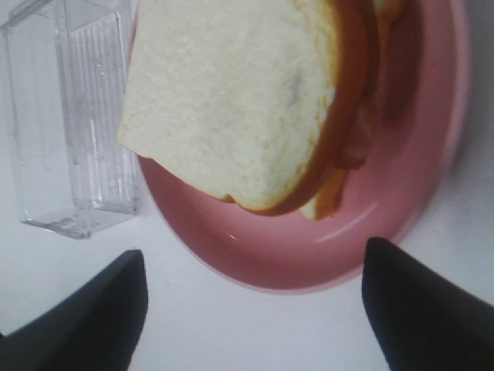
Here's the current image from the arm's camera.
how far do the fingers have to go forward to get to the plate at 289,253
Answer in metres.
0.083 m.

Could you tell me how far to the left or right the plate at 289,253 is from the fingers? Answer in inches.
1.0 in to the right.

